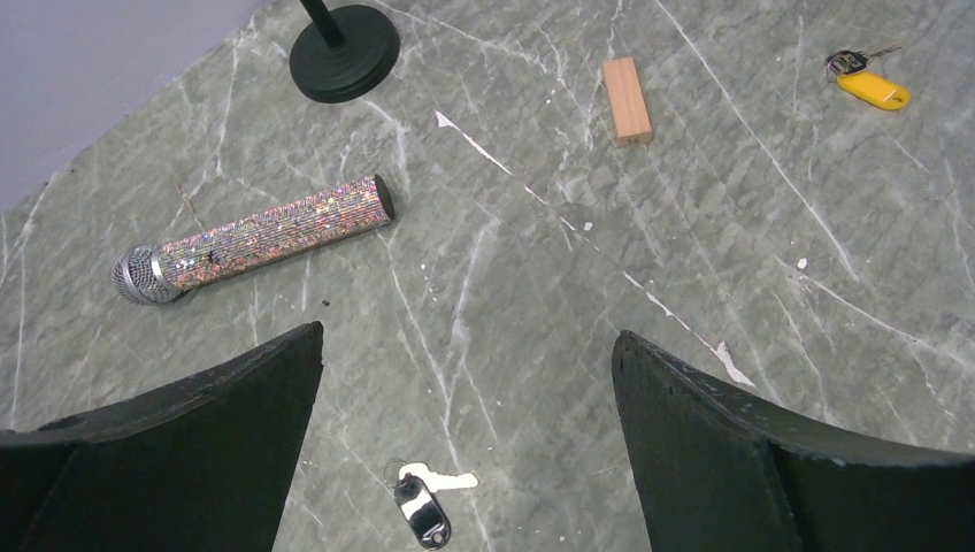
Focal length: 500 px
The fingertips would come level with the yellow key located at x=865, y=85 after a forward move of 10.0 in.
The lateral correction needed for the yellow key located at x=865, y=85 is to the right.
